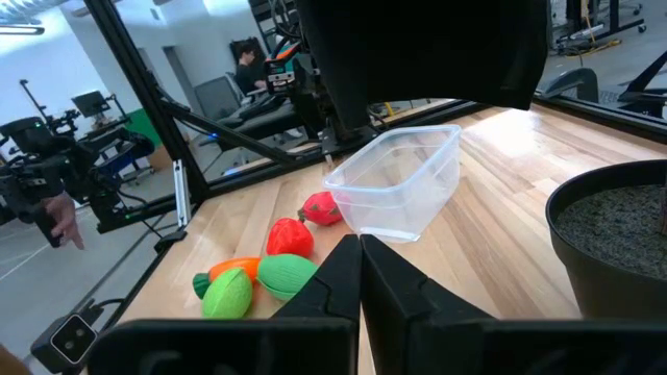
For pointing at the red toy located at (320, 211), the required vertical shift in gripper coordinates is down.
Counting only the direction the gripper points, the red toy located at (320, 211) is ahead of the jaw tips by 33.3 cm.
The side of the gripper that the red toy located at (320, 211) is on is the left.
